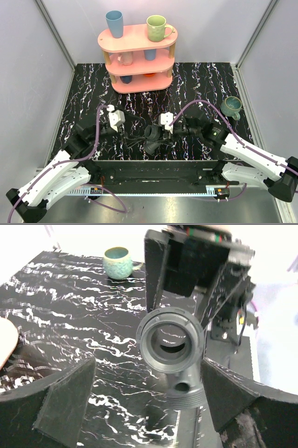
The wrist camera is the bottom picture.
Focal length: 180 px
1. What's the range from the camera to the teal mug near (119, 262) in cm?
Approximately 60.3 centimetres
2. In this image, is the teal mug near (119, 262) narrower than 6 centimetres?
No
